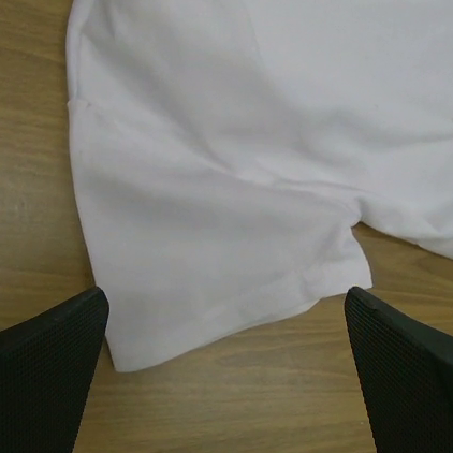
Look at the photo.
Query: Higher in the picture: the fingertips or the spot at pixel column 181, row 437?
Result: The fingertips are higher in the picture.
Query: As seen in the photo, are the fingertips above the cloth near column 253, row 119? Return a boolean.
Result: False.
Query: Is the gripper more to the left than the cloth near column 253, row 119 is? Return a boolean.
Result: true
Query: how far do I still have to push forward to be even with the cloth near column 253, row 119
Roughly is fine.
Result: For the fingertips to be even with the cloth near column 253, row 119, the arm must advance 5 inches.
